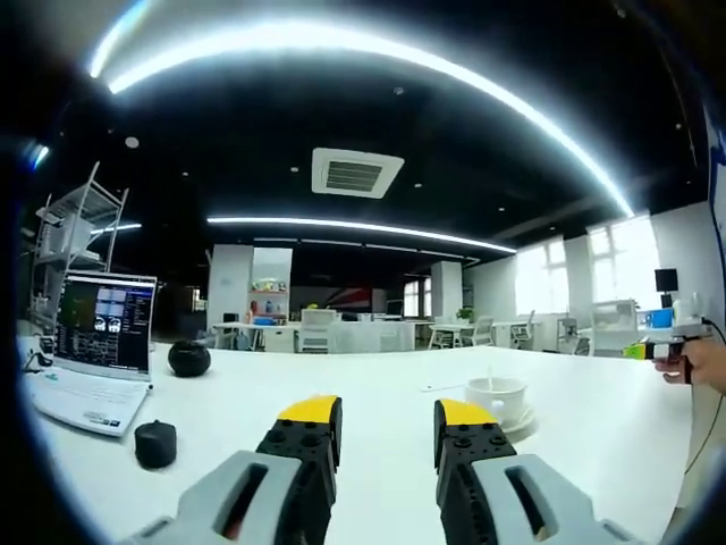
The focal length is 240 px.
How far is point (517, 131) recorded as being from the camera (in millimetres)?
1689

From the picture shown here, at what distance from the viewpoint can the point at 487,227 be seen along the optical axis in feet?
13.580

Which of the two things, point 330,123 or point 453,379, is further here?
point 330,123

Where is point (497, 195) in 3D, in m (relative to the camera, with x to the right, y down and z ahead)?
(1.674, -1.370, 2.975)

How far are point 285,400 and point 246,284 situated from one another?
5.099 meters

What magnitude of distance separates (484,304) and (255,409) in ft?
21.593

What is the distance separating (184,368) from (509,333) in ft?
15.113

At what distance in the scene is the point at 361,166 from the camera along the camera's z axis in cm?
228.6

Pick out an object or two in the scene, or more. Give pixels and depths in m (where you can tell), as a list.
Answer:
- laptop (96, 352)
- white cup (495, 396): 0.288 m
- white table (374, 392): 0.538 m

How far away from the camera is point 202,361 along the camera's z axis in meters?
0.502

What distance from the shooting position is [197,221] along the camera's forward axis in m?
3.378

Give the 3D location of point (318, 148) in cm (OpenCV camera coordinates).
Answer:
(-61.8, -139.6, 198.9)

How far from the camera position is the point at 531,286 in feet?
15.906

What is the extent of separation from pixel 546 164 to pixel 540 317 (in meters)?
3.598

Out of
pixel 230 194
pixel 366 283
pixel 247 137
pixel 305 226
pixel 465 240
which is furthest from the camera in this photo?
pixel 366 283

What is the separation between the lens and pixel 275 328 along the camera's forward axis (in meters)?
2.843

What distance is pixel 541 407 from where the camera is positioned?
1.153 ft

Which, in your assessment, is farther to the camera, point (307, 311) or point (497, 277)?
point (497, 277)
